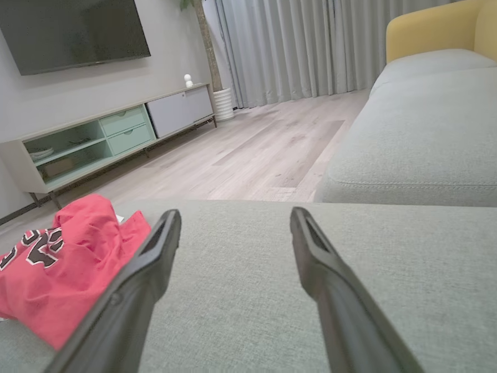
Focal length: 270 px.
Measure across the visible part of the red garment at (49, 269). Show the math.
Real span ≈ 18.9 cm
Endpoints: (12, 318), (105, 199)
Span in the image = √((105 − 12)² + (318 − 199)²) = 151 px
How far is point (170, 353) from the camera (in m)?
0.219
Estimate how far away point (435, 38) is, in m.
1.978
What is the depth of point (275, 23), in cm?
325.8
